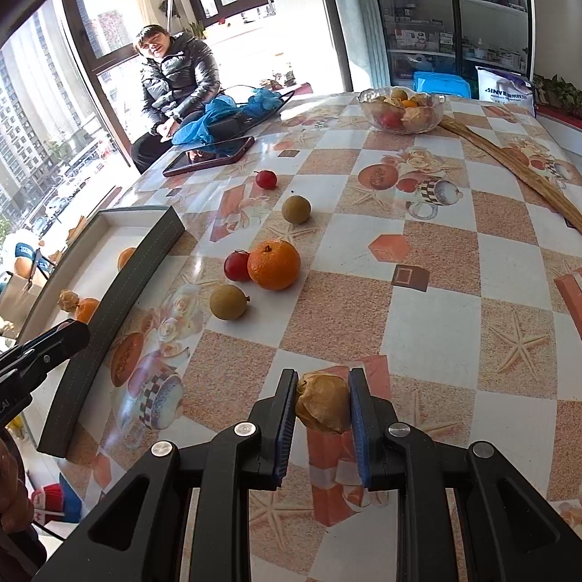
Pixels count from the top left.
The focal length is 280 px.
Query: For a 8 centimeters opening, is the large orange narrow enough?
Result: Yes
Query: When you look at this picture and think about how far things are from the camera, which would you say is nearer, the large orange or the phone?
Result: The large orange
